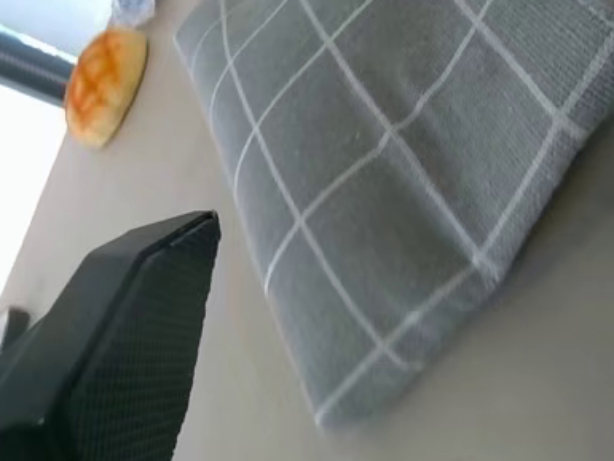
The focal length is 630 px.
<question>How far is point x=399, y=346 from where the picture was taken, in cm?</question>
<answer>Around 16 cm.</answer>
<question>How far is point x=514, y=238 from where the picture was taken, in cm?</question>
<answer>Around 14 cm.</answer>
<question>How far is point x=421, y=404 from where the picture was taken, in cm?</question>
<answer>Around 17 cm.</answer>
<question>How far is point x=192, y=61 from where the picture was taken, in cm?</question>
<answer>Around 29 cm.</answer>
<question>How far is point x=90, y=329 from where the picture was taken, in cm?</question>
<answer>Around 7 cm.</answer>
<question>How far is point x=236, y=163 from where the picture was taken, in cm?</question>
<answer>Around 23 cm.</answer>
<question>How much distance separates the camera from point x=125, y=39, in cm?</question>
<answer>Around 53 cm.</answer>
